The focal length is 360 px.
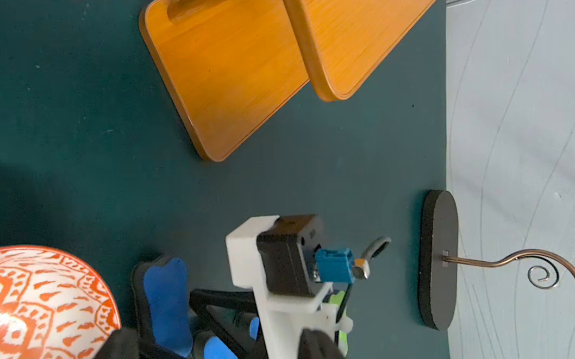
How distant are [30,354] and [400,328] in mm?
522

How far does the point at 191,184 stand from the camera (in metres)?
0.294

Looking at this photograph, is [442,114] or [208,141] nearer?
[208,141]

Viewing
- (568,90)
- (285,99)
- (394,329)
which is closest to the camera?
(285,99)

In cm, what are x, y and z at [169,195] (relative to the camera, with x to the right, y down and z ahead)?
(-9.5, 1.1, 27.8)

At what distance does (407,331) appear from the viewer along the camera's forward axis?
0.625 meters

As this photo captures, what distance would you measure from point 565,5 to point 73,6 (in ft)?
2.602

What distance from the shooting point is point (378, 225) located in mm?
551

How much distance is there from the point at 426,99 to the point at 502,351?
439mm

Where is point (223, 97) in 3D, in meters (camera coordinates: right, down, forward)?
(-0.058, -0.068, 0.313)

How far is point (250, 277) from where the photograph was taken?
0.189 meters

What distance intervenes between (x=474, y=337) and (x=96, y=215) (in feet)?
2.483

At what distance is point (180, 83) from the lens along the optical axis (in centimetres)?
27.7

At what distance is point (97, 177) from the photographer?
0.764 feet

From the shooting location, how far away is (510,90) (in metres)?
0.742

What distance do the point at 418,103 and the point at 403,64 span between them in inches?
3.08

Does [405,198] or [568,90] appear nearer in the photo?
[405,198]

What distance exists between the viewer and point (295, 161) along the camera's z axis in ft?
1.310

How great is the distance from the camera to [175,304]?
0.261 metres

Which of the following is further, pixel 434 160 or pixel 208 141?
pixel 434 160

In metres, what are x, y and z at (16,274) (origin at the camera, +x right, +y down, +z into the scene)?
(-0.149, 0.050, 0.181)

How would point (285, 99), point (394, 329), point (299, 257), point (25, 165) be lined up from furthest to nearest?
point (394, 329), point (285, 99), point (25, 165), point (299, 257)

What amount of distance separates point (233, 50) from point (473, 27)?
2.071 ft
